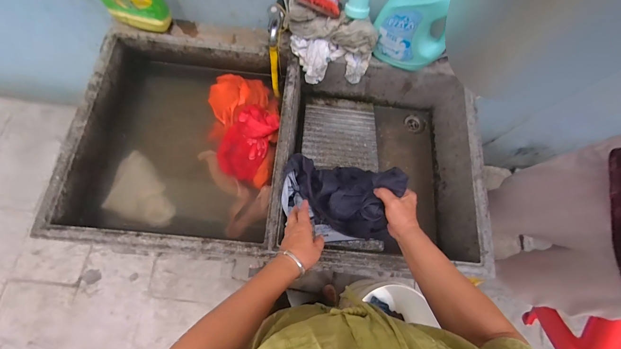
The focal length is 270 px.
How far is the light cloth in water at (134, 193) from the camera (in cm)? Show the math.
Edge pixels: (113, 181), (175, 212)
Physical span: about 17.8 cm
Apparent span = sqrt((175 - 113)^2 + (212 - 181)^2) = 69 px
Distance from the camera = focal length * physical span / apparent span = 270 * 17.8 / 69 = 69.7 cm
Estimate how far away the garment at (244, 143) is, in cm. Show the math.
Edge pixels: (263, 108), (229, 175)
Physical span: about 19.8 cm
Apparent span = sqrt((263 - 229)^2 + (175 - 108)^2) = 75 px
Distance from the camera = focal length * physical span / apparent span = 270 * 19.8 / 75 = 71.3 cm
